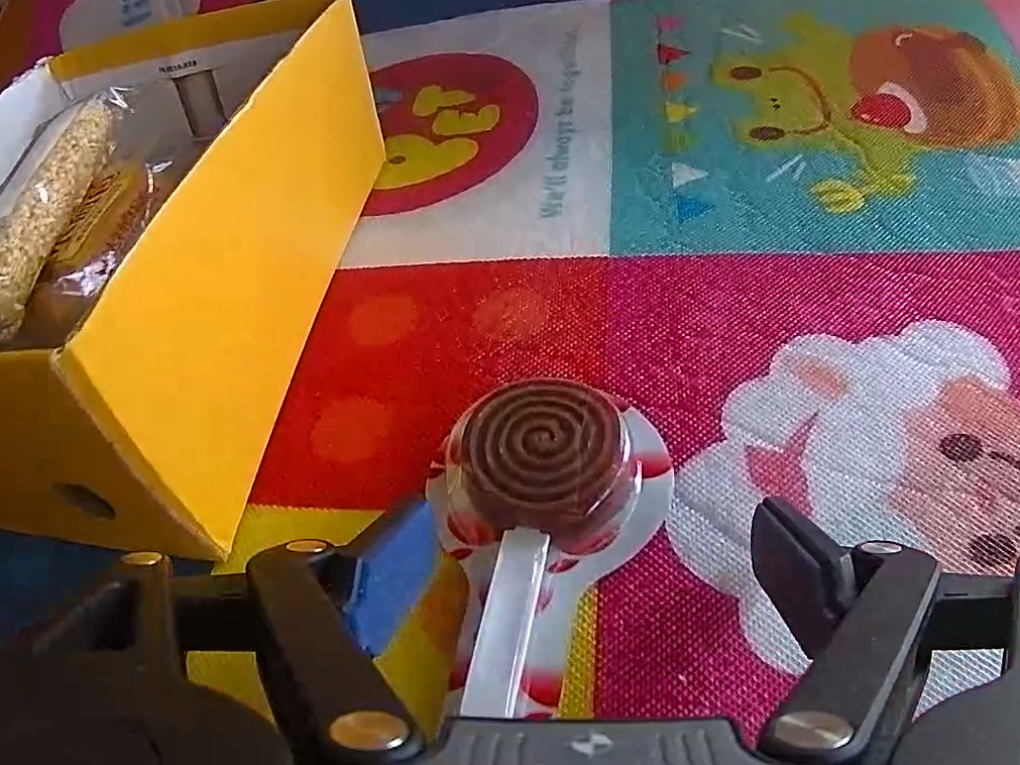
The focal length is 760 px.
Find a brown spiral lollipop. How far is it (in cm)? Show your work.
Position in the image: (544, 445)
Endpoints: (463, 474), (627, 451)
Size in the image = √((627 - 463)² + (474 - 451)²) = 166 px
Physical size ≈ 3.8 cm
Depth = focal length × physical size / size in the image = 760 × 3.8 / 166 = 17.4 cm
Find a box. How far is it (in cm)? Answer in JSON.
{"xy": [129, 436], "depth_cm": 13.6}
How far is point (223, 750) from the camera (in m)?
0.050
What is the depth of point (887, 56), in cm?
31.2
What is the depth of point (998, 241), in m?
0.234
